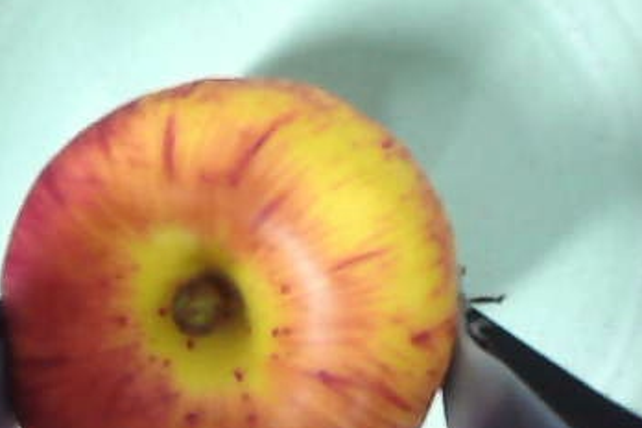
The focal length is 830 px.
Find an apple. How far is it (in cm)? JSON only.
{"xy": [229, 270], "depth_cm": 11.3}
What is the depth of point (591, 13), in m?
0.160
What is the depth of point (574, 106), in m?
0.165
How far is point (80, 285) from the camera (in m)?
0.112
